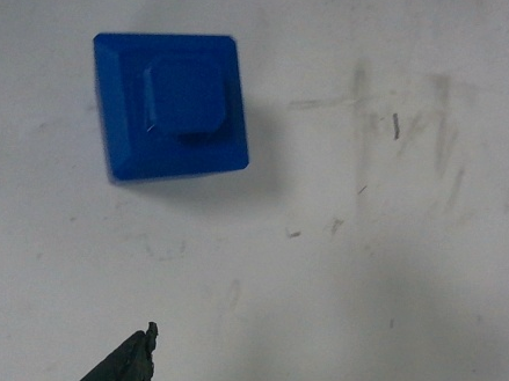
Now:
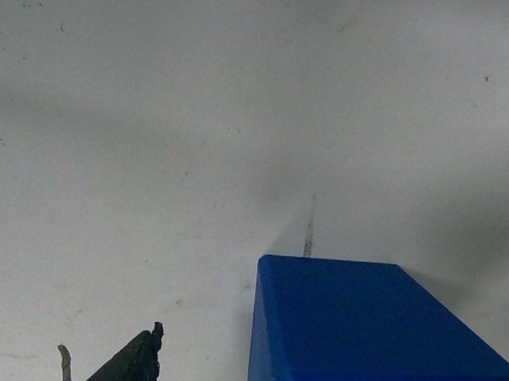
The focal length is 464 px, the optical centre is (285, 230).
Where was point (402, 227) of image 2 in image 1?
hidden
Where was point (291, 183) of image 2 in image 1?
[105, 31]
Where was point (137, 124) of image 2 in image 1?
out of view
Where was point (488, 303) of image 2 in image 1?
[261, 102]
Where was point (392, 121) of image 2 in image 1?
out of view
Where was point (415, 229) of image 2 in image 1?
hidden
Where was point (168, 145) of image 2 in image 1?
[9, 10]
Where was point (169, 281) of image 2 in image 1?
[31, 111]
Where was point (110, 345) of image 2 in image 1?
out of view
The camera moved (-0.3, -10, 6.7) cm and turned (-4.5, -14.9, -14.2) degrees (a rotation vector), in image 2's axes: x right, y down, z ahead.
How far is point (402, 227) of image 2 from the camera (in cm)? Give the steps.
In image 1: hidden, so can't triangulate
Estimated depth ~ 14.4 cm
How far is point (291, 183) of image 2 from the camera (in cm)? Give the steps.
In image 1: (105, 31)
Lens distortion: small
With the camera's turn undone = (105, 31) rotated by (4.5, 14.9, 14.2) degrees = (285, -26)
Shift in y = -26 - 183 = -209 px
Pixels from centre = -26 - 230 = -256 px
Depth = (focal length * move down - pixels from centre * move ahead) / shift = (464 * (-10) - (-256) * 6.7) / (-209) = (-4640 - (-1715.2)) / (-209) = -2924.8 / (-209) = 14.0 cm
